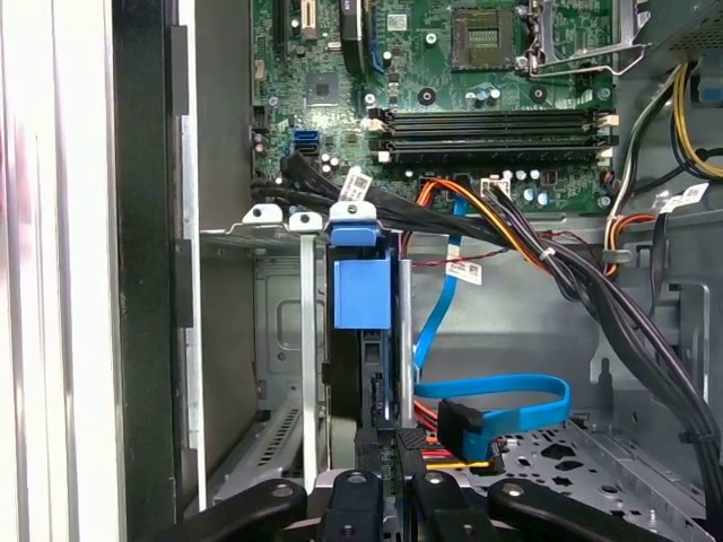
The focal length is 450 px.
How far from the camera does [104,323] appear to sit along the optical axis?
33.9 centimetres

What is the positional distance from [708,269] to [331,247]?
18.6cm

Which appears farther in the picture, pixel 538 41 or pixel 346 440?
pixel 538 41

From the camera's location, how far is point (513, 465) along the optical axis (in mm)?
258

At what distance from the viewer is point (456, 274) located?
0.259 metres

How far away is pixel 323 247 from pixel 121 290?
7.4cm

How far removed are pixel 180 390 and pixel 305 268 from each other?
0.063 metres

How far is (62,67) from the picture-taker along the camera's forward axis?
13.20 inches

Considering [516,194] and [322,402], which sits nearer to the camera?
[322,402]

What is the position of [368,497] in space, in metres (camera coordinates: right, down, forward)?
(0.002, 0.051, 0.103)

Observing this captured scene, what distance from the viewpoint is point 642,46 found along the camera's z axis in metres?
0.271

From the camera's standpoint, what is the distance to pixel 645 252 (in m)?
0.257

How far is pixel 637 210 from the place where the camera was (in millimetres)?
305

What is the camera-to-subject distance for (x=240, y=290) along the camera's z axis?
0.286 metres

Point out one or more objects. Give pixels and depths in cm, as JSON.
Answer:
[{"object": "disk", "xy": [362, 296], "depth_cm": 16.9}]

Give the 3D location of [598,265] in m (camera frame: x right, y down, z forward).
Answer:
(0.161, -0.007, 0.299)

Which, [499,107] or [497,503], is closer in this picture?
[497,503]

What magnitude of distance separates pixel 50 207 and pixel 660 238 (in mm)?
411
